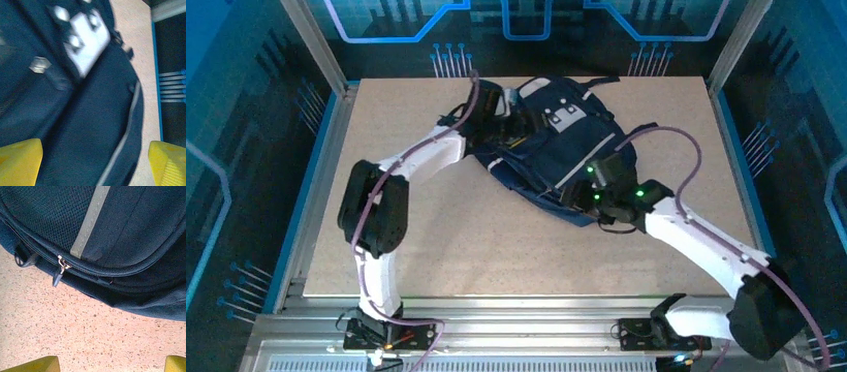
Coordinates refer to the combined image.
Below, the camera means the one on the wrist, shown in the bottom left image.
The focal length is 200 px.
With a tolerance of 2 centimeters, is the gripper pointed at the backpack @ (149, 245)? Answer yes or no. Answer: No
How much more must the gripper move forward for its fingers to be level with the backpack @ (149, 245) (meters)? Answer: 0.060 meters
